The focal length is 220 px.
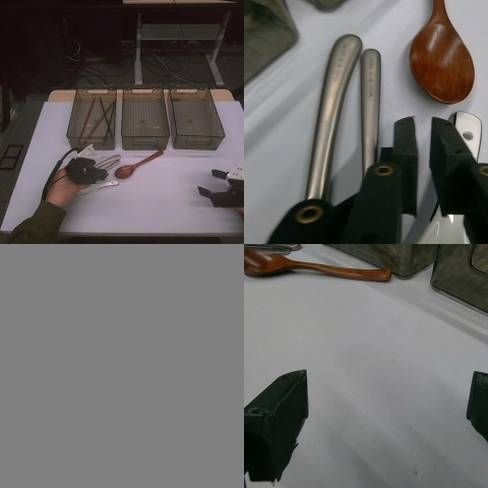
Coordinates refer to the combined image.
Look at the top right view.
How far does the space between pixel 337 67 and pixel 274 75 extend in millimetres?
40

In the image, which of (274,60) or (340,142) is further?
(274,60)

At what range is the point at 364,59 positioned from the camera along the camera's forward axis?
14.6 centimetres

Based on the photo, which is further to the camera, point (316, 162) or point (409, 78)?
point (409, 78)

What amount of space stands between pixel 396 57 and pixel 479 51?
2.45 inches

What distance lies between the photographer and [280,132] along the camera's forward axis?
0.438ft

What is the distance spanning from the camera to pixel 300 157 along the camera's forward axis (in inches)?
5.02

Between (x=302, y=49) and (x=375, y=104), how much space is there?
0.07 metres

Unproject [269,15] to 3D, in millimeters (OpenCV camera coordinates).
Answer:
(-51, -57, 128)

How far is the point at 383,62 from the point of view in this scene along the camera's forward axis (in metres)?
0.15

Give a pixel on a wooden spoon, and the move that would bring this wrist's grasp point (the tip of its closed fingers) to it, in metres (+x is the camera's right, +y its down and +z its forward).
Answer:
(441,61), offset (0.018, -0.045, 0.020)

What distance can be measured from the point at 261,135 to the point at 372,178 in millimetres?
89

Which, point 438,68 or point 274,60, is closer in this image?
point 438,68

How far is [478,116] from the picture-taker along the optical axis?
0.433ft

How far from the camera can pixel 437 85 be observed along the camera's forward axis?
0.12m

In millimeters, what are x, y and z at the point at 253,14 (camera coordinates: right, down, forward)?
(-55, -54, 121)

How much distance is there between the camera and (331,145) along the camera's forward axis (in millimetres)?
125

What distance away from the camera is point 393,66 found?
14.8cm
